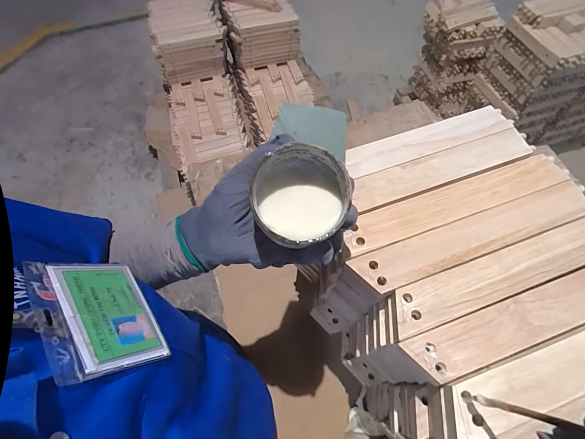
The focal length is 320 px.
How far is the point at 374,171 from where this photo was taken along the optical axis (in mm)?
390

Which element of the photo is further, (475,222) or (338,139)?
(475,222)

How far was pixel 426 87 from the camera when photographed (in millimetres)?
1771

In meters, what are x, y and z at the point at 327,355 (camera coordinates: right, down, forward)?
(0.065, 0.258, 0.599)

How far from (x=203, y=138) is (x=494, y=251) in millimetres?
1381

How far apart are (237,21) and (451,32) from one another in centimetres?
103.0

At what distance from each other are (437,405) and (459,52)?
1.765 metres

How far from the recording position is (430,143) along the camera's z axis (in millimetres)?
410

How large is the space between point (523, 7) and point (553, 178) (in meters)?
1.215

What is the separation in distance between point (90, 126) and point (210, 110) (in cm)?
111.1

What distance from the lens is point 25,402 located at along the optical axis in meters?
0.167

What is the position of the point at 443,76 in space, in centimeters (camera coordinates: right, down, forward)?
(78.8, -74.9, 165.7)

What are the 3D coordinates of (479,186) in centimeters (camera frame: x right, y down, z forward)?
(22.2, -3.9, 37.6)

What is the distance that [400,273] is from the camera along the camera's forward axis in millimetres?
328

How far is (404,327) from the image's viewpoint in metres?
0.302

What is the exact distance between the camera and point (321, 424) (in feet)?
1.804

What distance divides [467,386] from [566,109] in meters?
1.698

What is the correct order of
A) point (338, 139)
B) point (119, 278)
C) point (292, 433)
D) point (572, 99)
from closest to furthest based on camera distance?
point (119, 278), point (338, 139), point (292, 433), point (572, 99)

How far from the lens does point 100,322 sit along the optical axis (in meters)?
0.238

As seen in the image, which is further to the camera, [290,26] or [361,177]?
[290,26]

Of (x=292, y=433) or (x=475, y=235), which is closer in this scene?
(x=475, y=235)

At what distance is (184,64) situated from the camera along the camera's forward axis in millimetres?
1584

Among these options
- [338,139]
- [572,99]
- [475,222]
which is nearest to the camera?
[338,139]
